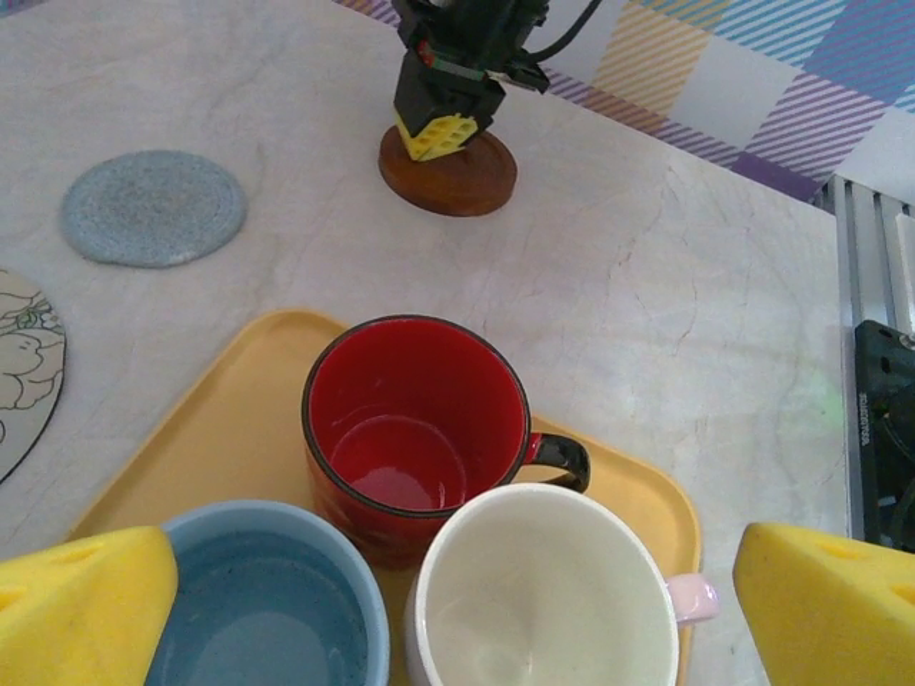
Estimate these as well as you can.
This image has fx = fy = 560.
If this photo were printed on thin paper and viewed through the back against a light, would the white cup seen at (538, 592) appear to the left or right of the blue cup seen at (278, 606)?
Answer:
left
In this photo, which way should my eyes move to go from the red cup seen at (418, 415) to the blue cup seen at (278, 606), right or left?
Answer:
left
After a pan to centre the yellow tray seen at (230, 443) that stops halfway, on which side of centre does the yellow tray seen at (230, 443) remain, right or left?
Answer:
left
